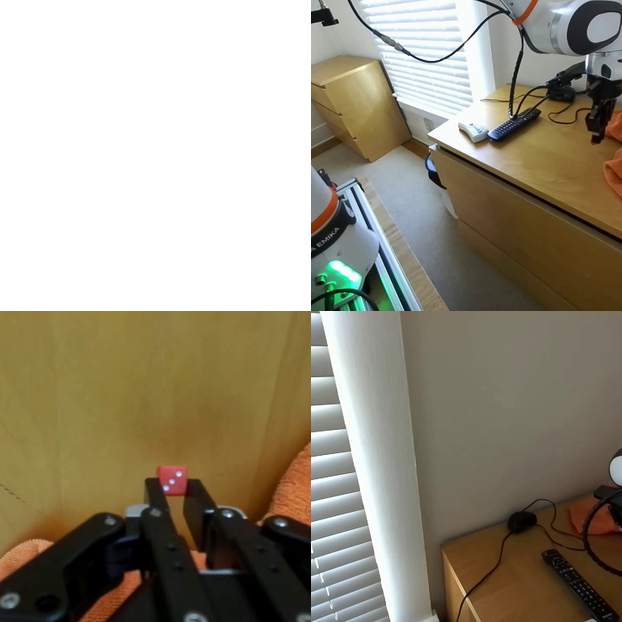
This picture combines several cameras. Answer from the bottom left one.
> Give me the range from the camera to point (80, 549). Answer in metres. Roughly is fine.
It's 0.10 m away.
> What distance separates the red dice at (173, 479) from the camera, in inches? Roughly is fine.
I'd say 7 in.
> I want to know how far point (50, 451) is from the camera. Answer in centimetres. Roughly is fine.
About 20 cm.
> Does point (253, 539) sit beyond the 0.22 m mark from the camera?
no
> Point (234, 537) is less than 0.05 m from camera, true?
no
